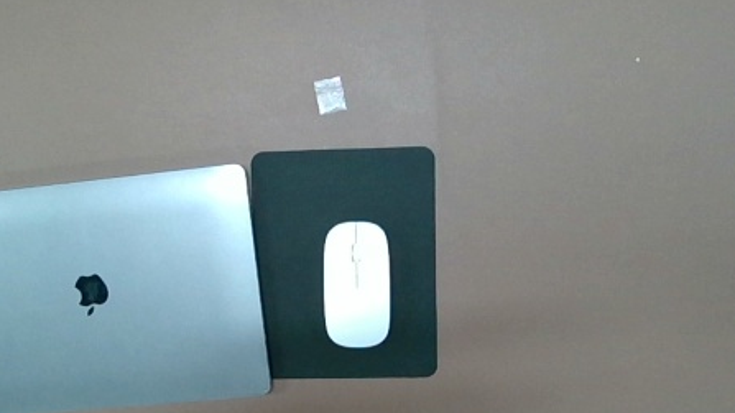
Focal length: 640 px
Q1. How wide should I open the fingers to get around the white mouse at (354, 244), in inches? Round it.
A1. About 2 in across.

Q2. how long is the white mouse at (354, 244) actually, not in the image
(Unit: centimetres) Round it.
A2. close to 11 cm

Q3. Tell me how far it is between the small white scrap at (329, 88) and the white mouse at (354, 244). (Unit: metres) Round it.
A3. Just about 0.14 m.

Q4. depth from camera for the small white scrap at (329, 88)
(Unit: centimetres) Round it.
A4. Estimated at 56 cm.

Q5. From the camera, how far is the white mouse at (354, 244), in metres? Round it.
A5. Its depth is about 0.56 m.

